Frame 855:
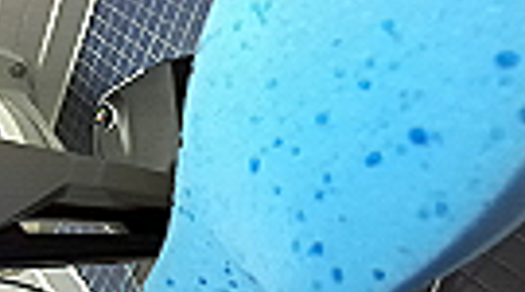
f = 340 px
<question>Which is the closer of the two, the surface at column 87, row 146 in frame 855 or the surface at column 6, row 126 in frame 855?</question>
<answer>The surface at column 6, row 126 in frame 855</answer>
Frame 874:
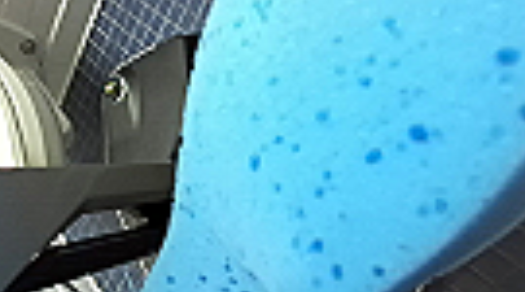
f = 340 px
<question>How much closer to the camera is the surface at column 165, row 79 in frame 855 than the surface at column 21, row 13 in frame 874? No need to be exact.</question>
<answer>42 centimetres</answer>
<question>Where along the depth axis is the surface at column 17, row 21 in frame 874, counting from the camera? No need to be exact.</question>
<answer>101 centimetres</answer>
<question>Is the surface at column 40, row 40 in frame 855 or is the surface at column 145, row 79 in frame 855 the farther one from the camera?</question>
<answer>The surface at column 40, row 40 in frame 855</answer>
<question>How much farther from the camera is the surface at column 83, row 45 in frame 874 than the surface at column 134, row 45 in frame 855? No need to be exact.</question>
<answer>16 centimetres</answer>
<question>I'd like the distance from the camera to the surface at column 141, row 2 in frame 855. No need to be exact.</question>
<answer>102 centimetres</answer>
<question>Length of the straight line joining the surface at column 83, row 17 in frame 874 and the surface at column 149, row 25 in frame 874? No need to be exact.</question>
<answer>30 centimetres</answer>
